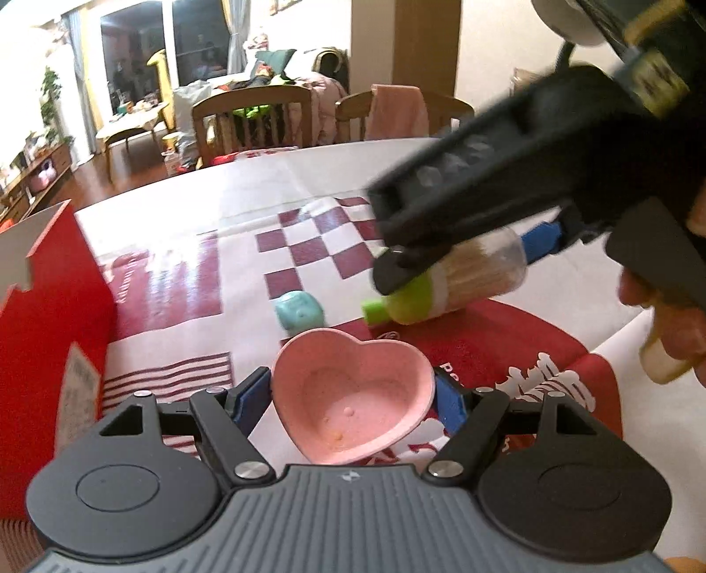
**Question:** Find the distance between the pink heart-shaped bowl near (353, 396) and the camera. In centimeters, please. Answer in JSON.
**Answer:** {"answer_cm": 14.9}

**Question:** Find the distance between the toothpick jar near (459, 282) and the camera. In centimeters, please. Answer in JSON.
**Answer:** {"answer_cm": 15.4}

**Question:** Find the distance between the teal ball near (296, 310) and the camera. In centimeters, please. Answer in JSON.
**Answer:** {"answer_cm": 21.9}

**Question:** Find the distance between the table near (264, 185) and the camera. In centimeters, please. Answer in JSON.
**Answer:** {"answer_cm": 41.0}

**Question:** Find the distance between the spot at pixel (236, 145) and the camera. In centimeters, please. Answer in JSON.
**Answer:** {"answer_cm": 154.6}

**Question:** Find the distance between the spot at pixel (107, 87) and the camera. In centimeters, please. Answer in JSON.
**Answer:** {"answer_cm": 285.3}

